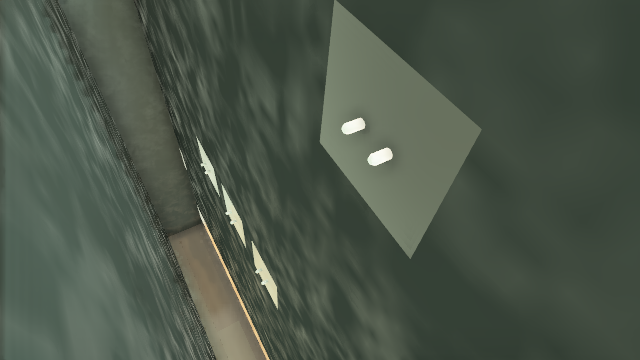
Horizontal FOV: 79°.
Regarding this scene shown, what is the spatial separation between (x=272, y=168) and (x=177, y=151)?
2.575 ft

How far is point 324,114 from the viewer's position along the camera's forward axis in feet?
0.627

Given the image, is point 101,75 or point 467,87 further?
point 101,75

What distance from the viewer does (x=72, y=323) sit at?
0.105 meters

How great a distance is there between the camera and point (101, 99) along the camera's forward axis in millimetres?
698

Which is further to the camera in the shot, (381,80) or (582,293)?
(381,80)

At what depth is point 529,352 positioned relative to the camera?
124 millimetres

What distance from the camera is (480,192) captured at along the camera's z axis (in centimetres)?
11.7

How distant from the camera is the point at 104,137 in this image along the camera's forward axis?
0.438 m

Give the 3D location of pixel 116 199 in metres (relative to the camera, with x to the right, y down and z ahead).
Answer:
(-0.164, 0.016, 0.313)

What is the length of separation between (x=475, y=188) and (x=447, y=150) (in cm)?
1.5

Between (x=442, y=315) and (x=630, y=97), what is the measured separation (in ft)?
0.377

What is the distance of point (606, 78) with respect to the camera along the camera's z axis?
0.076 metres

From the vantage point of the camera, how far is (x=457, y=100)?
0.366ft

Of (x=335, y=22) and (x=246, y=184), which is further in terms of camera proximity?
(x=246, y=184)

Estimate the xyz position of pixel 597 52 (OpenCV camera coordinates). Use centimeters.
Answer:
(5.4, -2.5, 7.5)

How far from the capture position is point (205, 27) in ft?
1.089

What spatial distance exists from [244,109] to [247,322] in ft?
3.037

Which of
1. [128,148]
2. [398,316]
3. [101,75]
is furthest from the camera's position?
[128,148]

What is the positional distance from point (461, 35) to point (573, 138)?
3.8cm

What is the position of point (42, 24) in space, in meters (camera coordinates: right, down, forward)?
(-0.218, -0.122, 0.305)

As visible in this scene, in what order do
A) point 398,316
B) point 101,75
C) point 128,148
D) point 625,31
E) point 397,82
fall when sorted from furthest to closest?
point 128,148
point 101,75
point 398,316
point 397,82
point 625,31

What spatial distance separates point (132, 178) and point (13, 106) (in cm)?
55.0
